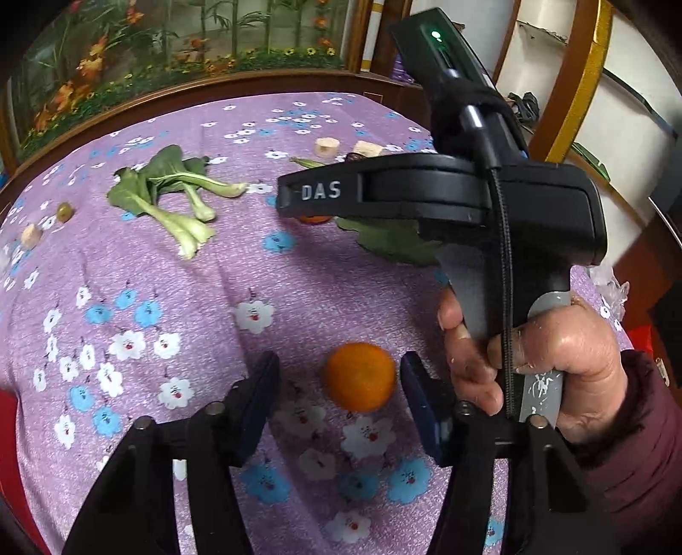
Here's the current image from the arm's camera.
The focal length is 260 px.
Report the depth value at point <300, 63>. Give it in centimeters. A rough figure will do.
about 88 cm
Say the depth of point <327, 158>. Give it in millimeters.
about 275 mm
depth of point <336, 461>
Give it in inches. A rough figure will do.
about 4 in
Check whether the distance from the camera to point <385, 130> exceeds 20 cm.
yes
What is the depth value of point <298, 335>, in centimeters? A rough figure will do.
about 14 cm
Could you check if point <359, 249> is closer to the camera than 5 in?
no
